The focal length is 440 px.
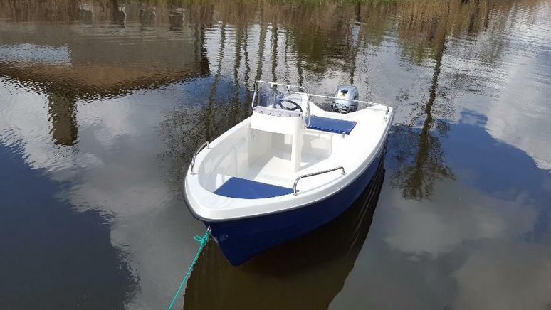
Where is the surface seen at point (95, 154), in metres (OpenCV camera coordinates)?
(-3.20, 0.00, 8.02)

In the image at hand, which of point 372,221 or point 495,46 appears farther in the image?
point 495,46

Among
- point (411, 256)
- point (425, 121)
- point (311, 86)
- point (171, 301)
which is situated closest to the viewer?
point (171, 301)

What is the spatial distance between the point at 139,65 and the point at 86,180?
6770 mm

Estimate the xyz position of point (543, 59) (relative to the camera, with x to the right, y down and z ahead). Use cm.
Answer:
(1013, -362, 1647)

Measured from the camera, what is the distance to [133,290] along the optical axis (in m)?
5.15

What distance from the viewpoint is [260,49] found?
15200 mm

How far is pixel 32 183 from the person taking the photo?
7024 millimetres

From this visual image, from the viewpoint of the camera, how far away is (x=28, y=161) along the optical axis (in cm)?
761

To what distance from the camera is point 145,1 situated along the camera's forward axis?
72.8 ft

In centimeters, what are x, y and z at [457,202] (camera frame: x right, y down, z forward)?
(305, 81, 729)

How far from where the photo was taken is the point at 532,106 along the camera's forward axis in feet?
38.4

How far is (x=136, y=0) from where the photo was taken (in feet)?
72.6

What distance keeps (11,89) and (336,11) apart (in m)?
17.3

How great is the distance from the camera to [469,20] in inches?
912

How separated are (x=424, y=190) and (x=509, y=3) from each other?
2992 centimetres

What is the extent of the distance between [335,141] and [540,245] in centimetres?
340

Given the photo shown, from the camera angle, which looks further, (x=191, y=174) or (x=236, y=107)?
(x=236, y=107)

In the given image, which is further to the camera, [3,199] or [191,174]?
[3,199]

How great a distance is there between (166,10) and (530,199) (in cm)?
1764

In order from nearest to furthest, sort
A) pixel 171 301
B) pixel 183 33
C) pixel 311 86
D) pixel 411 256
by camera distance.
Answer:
pixel 171 301 → pixel 411 256 → pixel 311 86 → pixel 183 33

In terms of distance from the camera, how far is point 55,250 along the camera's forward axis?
5.63 meters

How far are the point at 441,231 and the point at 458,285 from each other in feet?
3.82
